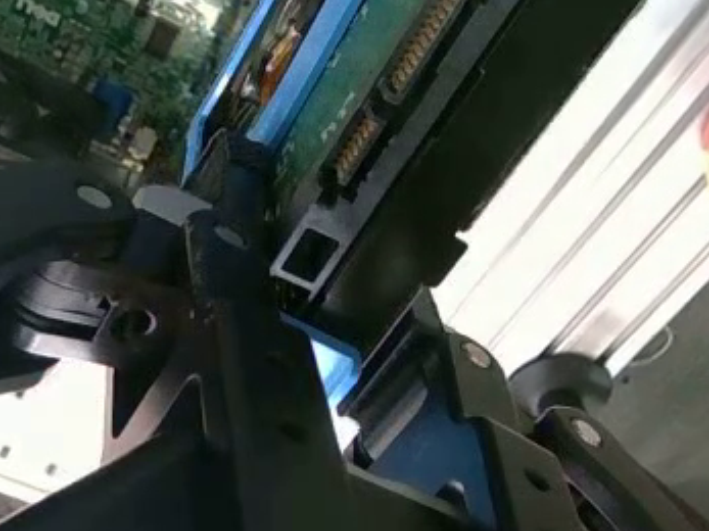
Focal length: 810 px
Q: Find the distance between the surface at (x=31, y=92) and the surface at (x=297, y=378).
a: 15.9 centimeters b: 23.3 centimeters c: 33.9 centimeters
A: c
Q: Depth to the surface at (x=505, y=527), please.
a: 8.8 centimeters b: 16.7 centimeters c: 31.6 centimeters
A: a
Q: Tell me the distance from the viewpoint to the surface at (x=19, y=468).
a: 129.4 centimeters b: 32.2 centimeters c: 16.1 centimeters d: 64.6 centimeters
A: d
